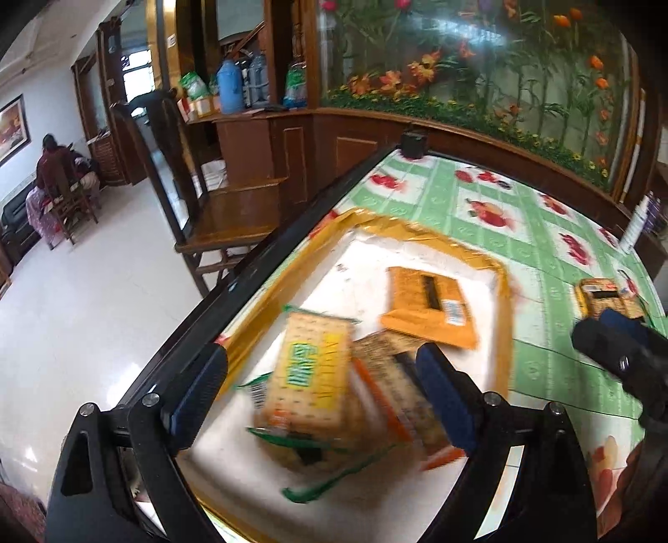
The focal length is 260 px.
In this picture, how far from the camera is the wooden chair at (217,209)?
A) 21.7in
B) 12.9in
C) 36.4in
C
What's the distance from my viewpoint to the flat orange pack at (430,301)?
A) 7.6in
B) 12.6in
A
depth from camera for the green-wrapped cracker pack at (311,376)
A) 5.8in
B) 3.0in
A
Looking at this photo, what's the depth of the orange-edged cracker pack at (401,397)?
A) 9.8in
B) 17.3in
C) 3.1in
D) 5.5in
D
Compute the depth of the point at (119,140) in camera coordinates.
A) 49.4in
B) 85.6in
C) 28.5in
B
